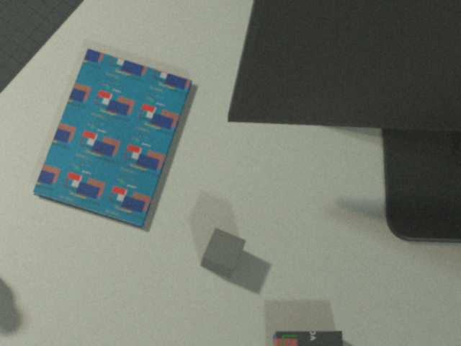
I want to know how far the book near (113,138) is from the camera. Somewhere near 1.23 m.
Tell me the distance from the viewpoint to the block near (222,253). Its depth is about 1.17 m.
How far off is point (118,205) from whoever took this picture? Looks like 1.21 m.
